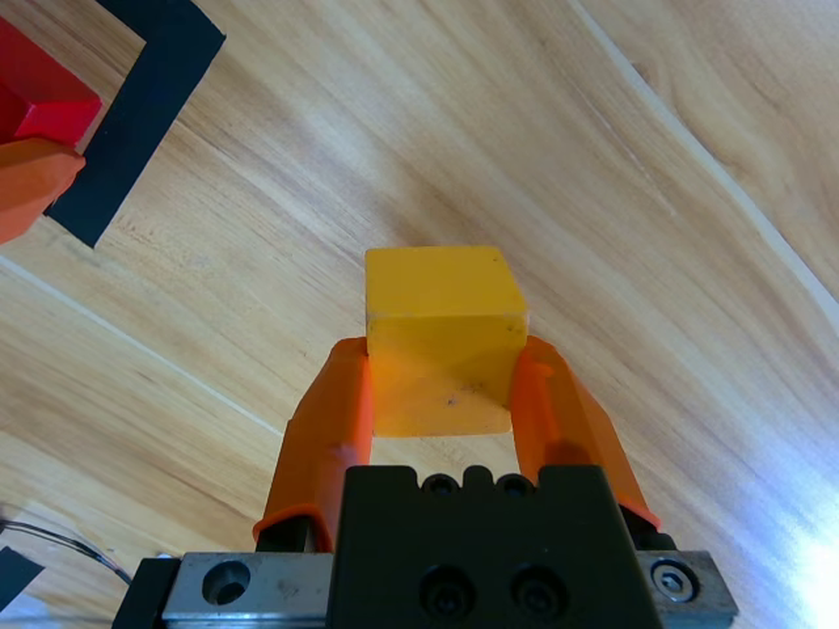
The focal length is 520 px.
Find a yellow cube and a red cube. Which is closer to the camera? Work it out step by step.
Yellow cube: pixel (447, 307), depth ≈ 12.9 cm
Red cube: pixel (45, 104), depth ≈ 15.4 cm
Depths: 12.9 < 15.4
Closer: yellow cube
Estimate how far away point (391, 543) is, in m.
0.071
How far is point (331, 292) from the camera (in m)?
0.220
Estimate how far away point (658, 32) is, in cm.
17.5
